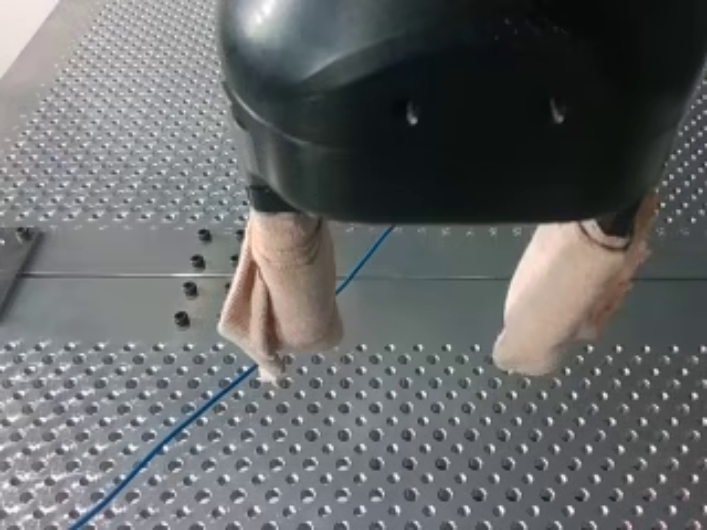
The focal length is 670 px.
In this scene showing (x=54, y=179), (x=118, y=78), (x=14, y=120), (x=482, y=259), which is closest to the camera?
(x=482, y=259)

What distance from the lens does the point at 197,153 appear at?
653 millimetres

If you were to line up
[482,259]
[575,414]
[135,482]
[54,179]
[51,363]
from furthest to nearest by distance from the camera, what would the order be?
[54,179], [482,259], [51,363], [575,414], [135,482]

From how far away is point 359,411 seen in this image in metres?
0.438

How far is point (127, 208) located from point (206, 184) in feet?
0.234

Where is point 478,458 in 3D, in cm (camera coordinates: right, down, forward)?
(7.8, 12.1, 41.3)

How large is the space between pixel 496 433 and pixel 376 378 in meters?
0.088

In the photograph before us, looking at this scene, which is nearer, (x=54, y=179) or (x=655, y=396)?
(x=655, y=396)

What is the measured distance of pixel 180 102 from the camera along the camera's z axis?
718mm

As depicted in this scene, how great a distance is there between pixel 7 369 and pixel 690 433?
0.456 metres

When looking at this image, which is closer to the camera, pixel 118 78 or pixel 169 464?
pixel 169 464

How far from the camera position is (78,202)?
600 millimetres

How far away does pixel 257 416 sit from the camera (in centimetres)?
43.6

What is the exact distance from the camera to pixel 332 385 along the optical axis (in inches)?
17.89

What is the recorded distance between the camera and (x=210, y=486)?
40.1 centimetres

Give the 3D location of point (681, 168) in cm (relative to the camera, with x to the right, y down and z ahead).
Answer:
(31.2, -9.2, 63.0)

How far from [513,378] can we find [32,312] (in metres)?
0.352

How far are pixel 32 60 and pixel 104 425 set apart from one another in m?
0.518

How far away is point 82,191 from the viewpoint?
61.0 cm

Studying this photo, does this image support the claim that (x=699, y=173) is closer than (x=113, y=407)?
No

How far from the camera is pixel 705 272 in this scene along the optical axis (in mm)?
530

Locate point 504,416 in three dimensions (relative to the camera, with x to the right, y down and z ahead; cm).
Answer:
(9.9, 9.9, 43.4)

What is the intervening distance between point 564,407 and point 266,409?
0.198 meters
